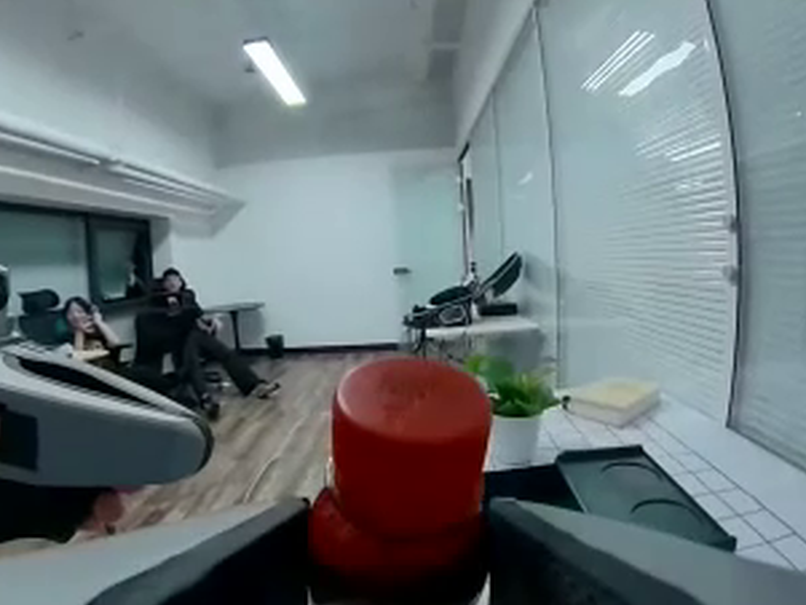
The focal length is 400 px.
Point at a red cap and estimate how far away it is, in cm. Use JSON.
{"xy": [408, 418], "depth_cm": 6.9}
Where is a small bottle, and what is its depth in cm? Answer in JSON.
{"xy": [397, 528], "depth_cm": 7.3}
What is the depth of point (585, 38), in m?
1.269
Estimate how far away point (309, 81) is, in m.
4.392
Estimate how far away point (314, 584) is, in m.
0.084
